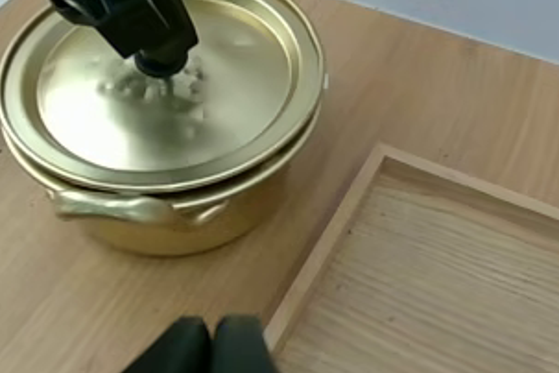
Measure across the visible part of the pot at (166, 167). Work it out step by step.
Physical span: about 16.6 cm
Edges: (36, 179), (315, 35)
Span in the image = sqrt((315 - 36)^2 + (179 - 35)^2) = 314 px
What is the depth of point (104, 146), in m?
0.345
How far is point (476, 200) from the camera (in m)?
0.399
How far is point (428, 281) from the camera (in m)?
0.371
